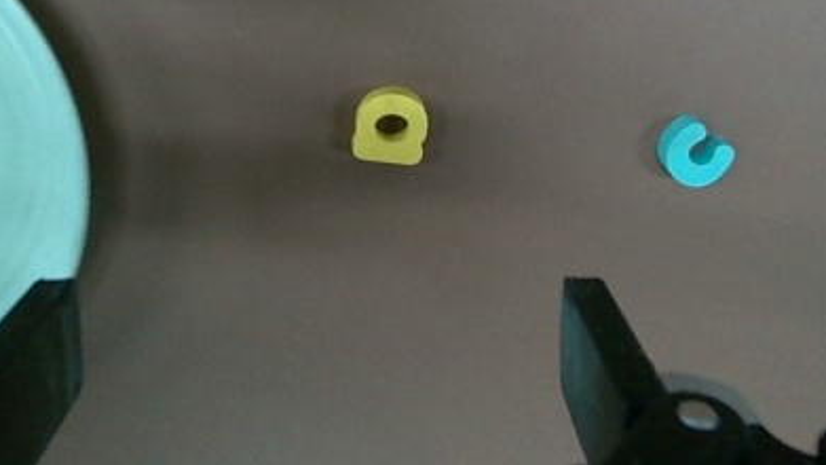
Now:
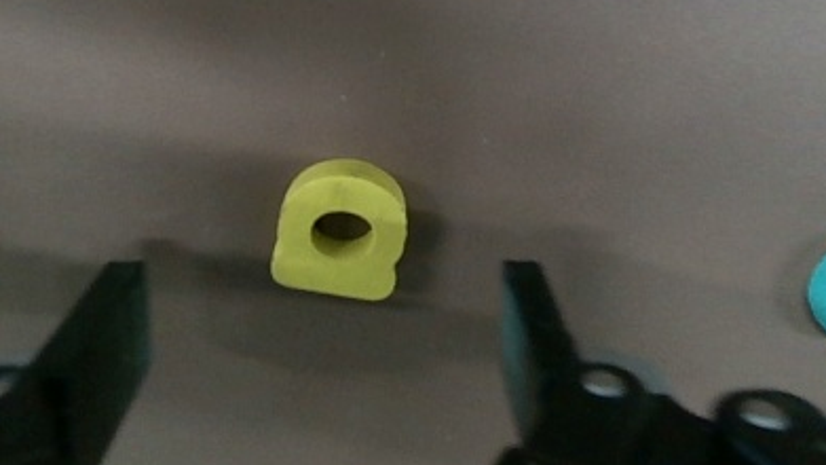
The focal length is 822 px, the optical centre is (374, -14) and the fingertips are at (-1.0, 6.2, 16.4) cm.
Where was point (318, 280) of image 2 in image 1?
[379, 155]
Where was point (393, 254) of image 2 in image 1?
[421, 138]
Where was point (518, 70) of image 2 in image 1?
[484, 30]
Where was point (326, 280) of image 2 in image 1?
[384, 154]
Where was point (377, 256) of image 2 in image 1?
[412, 140]
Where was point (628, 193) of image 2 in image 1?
[550, 98]
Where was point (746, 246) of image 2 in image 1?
[620, 126]
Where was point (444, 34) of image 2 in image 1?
[442, 11]
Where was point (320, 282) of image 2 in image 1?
[380, 156]
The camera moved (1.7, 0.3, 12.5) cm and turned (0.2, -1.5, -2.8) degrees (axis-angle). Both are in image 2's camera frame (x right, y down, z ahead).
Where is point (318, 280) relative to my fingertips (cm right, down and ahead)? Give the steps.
In image 1: (379, 155)
Lens distortion: small
Without the rotation = (379, 155) rotated by (-0.2, 1.5, 2.8) degrees = (392, 159)
Parallax in y = 159 - 280 = -121 px
Pixels from centre = 159 - (-14) = 173 px
Depth = (focal length · move down - pixels from centre · move ahead) / parallax = (822 · 0.3 - 173 · 12.5) / (-121) = (246.6 - 2162.5) / (-121) = -1915.9 / (-121) = 15.8 cm
Right of the camera = (x - centre x) · depth / focal length = (318 - 374) · 15.8 / 822 = -1.1 cm
Down from the camera = (y - centre y) · depth / focal length = (280 - (-14)) · 15.8 / 822 = 5.7 cm
From the fingertips = (right, down, depth) - fingertips = (-1.1, 5.7, 15.8) - (-1.0, 6.2, 16.4) = (-0.1, -0.5, -0.6) cm
If I closed now, would that point be between the fingertips? yes
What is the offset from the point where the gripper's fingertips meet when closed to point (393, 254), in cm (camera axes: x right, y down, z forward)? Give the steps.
In image 1: (421, 138)
Lens distortion: small
Without the rotation = (421, 138) rotated by (-0.2, 1.5, 2.8) degrees = (435, 144)
Parallax in y = 144 - 254 = -110 px
Pixels from centre = 144 - (-14) = 158 px
Depth = (focal length · move down - pixels from centre · move ahead) / parallax = (822 · 0.3 - 158 · 12.5) / (-110) = (246.6 - 1975) / (-110) = -1728.4 / (-110) = 15.7 cm
Right of the camera = (x - centre x) · depth / focal length = (393 - 374) · 15.7 / 822 = 0.4 cm
Down from the camera = (y - centre y) · depth / focal length = (254 - (-14)) · 15.7 / 822 = 5.1 cm
From the fingertips = (right, down, depth) - fingertips = (0.4, 5.1, 15.7) - (-1.0, 6.2, 16.4) = (1.4, -1.1, -0.7) cm
If I closed now, would that point be between the fingertips? maybe
